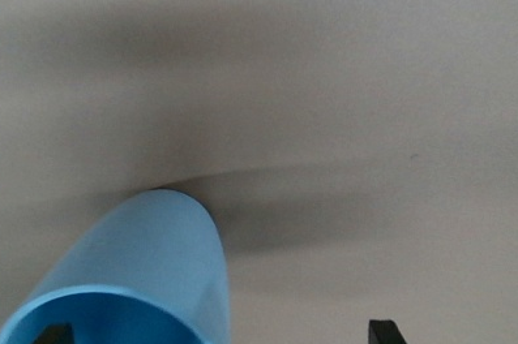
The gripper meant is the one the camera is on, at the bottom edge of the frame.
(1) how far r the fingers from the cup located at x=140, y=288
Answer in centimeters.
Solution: 3.2 centimeters.
